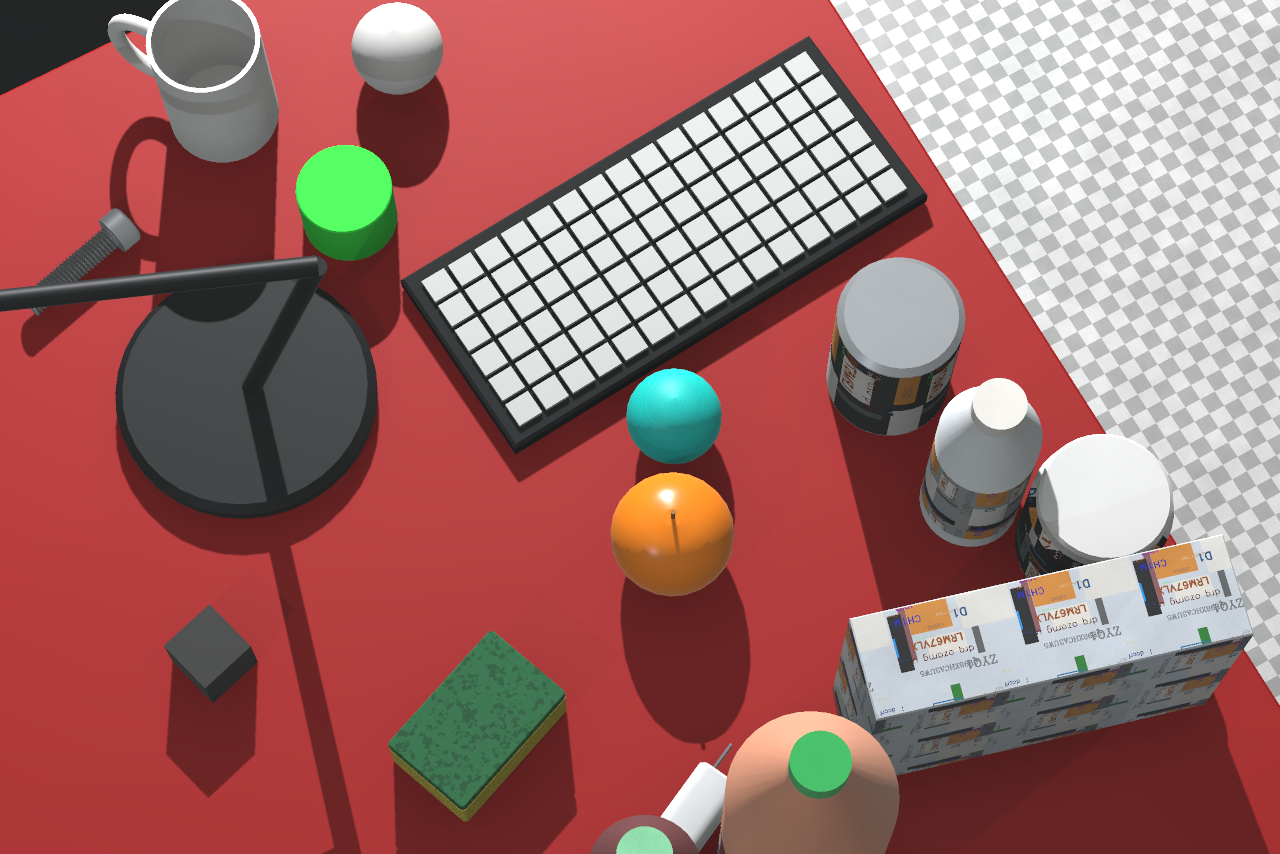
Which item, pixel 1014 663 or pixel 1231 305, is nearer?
pixel 1014 663

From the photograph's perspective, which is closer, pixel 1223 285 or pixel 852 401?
pixel 852 401

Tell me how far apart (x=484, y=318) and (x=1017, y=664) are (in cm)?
41.4

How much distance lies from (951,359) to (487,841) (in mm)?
385

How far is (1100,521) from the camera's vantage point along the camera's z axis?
5.761ft

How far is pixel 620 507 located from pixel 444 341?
162 mm

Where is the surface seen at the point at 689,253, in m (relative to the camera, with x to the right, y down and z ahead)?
(0.030, -0.106, 1.898)

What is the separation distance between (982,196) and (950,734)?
3.630 feet

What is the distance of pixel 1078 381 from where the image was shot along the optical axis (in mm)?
2707

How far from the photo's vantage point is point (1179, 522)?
104.93 inches

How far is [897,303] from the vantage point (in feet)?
5.853

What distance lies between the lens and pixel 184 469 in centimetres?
184.8

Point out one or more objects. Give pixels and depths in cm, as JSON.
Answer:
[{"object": "ball", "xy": [674, 416], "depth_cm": 181.9}, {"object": "bottle", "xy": [809, 790], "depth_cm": 148.8}]

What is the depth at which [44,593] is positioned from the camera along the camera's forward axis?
1841 millimetres

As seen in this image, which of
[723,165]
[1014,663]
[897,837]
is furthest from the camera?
[723,165]

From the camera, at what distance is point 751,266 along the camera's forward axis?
1892 mm

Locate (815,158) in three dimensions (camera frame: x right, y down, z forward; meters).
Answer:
(0.108, -0.166, 1.918)

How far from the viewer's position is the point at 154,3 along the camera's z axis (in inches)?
90.63
